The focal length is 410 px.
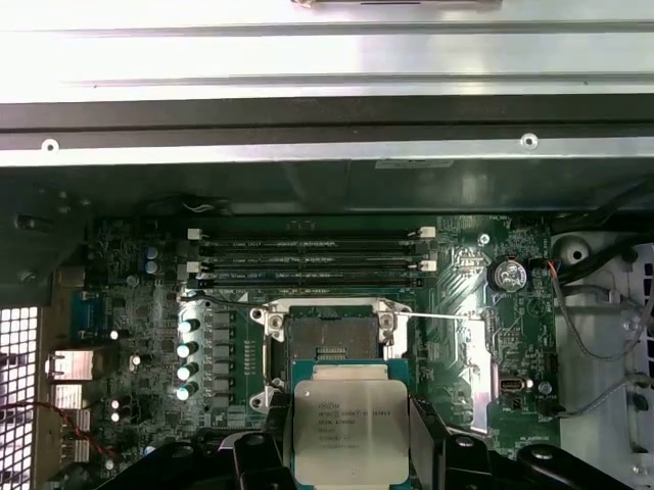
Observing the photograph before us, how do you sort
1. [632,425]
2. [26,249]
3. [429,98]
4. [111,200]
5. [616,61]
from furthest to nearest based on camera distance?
1. [616,61]
2. [632,425]
3. [111,200]
4. [26,249]
5. [429,98]

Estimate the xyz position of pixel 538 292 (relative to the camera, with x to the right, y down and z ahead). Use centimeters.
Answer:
(13.5, 2.7, 25.8)

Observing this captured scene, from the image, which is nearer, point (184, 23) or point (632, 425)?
point (632, 425)

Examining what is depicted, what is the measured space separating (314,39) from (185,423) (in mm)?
278

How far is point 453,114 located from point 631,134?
0.166 ft

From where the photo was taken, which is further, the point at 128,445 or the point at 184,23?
the point at 184,23

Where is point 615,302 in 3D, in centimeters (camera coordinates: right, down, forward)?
(19.2, 3.5, 26.6)

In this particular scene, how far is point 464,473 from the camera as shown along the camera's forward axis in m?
0.09

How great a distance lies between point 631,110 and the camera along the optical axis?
0.11m

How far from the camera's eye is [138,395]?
0.838 ft

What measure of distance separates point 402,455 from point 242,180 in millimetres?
131

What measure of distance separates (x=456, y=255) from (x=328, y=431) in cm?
15.4

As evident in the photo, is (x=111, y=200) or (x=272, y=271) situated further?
(x=272, y=271)

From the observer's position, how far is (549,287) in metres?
0.26

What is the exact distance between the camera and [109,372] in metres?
0.25

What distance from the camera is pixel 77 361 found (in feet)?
0.75

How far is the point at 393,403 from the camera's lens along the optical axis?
14.7 centimetres

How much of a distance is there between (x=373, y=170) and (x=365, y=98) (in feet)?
0.19

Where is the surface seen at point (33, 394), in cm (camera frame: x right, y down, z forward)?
(-16.3, 8.0, 22.2)

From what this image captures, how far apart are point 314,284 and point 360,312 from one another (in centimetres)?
3.4

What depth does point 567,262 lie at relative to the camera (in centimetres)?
27.2

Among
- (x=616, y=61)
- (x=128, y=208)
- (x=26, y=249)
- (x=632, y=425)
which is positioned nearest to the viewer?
(x=26, y=249)

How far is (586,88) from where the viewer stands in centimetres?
28.9
